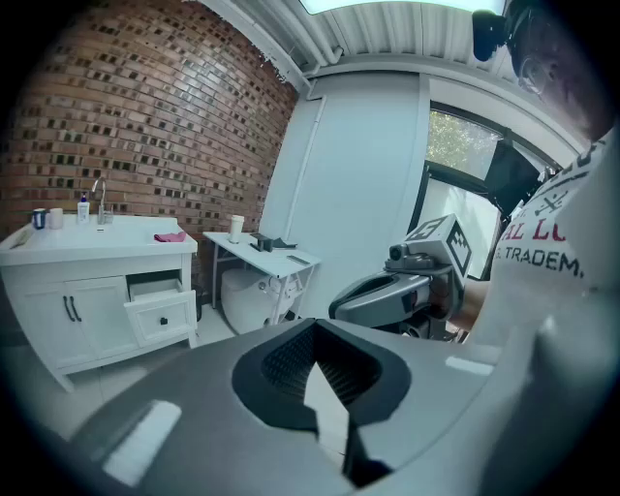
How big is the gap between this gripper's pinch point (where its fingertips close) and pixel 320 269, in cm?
136.2

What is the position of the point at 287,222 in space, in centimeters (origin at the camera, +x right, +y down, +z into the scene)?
(-27.5, -25.1, 163.3)

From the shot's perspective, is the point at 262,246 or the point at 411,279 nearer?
the point at 411,279

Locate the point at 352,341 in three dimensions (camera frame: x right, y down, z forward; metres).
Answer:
(0.022, 0.053, 0.069)

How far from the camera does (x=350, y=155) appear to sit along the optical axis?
1.330 metres

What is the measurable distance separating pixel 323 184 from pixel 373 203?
0.552 metres

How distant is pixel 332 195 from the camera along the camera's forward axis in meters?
1.422

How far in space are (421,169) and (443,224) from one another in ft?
4.647

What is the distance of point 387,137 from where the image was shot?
1159 millimetres

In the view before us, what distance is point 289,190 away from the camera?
1618 mm

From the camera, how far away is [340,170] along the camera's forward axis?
137.8cm

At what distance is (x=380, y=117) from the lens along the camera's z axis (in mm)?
1160

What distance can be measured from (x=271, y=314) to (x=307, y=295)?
2.042 feet

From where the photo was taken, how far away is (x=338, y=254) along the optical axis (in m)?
1.388

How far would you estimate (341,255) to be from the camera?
4.514 ft

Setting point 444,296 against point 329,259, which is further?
point 329,259

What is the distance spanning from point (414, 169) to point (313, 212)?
3.524 ft

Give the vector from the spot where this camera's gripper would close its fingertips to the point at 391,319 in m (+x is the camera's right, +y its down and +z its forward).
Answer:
(0.072, 0.021, 0.015)

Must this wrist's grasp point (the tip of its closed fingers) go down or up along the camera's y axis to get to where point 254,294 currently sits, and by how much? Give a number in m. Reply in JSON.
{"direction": "down", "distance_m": 0.300}

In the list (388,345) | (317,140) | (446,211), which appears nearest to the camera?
(388,345)

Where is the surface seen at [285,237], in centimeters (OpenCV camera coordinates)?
(-29.8, -7.4, 164.2)

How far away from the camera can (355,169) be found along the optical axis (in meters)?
1.320

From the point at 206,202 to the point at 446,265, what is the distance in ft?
5.232

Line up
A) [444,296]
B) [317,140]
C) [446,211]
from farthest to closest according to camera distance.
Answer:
[317,140], [446,211], [444,296]

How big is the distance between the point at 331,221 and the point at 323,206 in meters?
0.181

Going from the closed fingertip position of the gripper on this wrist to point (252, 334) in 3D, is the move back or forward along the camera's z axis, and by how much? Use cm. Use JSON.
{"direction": "back", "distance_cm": 3.4}
